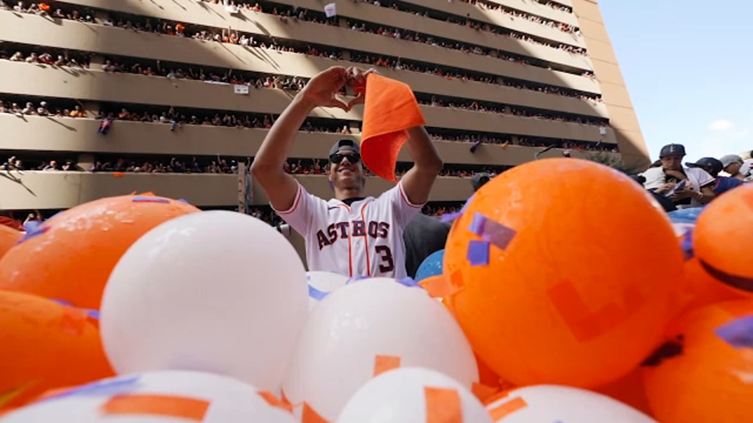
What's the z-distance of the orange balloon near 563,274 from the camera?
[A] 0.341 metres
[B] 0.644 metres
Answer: B
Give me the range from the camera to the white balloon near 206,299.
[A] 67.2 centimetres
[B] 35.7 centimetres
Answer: A
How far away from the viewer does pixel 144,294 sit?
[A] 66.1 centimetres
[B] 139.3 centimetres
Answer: A
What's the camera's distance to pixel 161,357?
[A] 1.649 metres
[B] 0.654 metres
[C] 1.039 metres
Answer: B
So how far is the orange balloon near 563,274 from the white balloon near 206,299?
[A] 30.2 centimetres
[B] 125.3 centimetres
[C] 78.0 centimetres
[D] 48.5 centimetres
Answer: D
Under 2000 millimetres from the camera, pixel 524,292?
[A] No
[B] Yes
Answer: B
